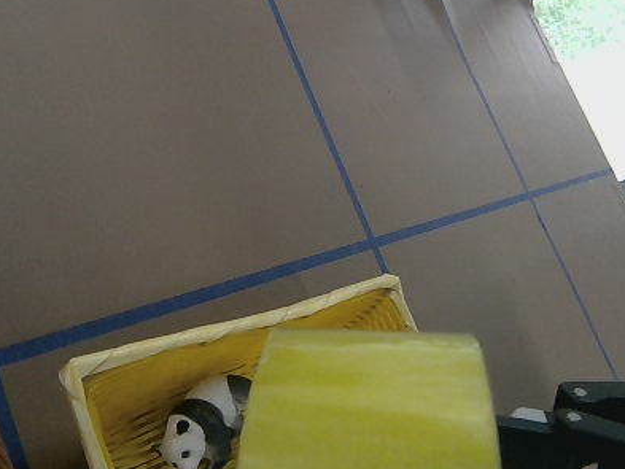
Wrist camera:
Question: What's the distance from my viewpoint to the surface at [225, 204]? In millimetres, please.
Answer: 588 millimetres

Question: How far back from the lens is the surface at [457, 38]? In millimetres, please.
Answer: 1055 millimetres

Question: Camera-wise, the surface at [329, 244] or the surface at [514, 231], which is closer?
Answer: The surface at [329, 244]

